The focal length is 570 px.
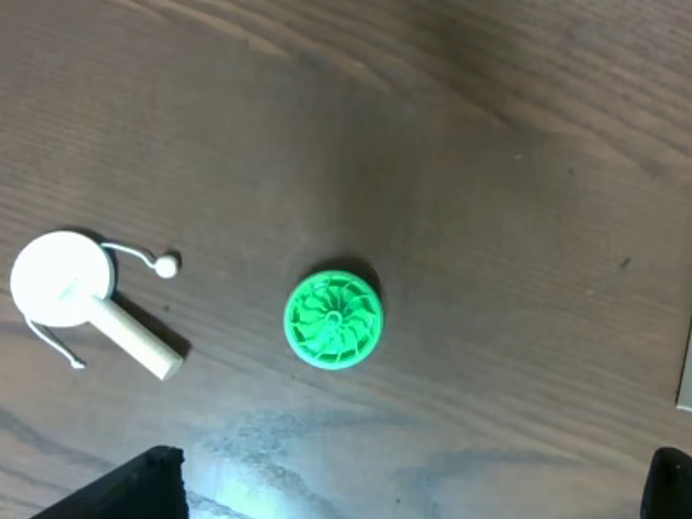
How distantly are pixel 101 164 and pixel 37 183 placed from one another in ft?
0.116

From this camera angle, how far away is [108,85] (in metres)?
0.335

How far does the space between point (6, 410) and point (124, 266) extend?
9.7 cm

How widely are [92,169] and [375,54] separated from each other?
0.173 metres

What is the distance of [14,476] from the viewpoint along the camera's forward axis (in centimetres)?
31.3

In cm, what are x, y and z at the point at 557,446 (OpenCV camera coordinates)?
(12.5, 11.1, 31.7)

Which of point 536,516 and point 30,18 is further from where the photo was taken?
point 30,18

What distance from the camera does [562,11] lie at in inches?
13.52

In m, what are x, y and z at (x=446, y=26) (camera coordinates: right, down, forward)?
(0.062, -0.141, 0.341)

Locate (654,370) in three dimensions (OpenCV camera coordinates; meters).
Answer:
(0.188, 0.068, 0.322)

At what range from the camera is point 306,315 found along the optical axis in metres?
0.298

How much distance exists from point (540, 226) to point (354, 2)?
0.570ft

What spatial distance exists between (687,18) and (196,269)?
34.3 centimetres

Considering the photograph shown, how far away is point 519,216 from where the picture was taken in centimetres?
33.0

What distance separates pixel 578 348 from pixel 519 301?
0.150 ft

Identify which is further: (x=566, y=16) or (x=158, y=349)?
(x=566, y=16)

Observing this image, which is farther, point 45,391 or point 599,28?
point 599,28

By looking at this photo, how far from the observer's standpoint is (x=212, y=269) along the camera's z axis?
1.066ft

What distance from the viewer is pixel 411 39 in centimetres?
34.0

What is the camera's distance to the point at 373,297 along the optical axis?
30.1 cm

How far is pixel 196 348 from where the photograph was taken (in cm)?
32.1
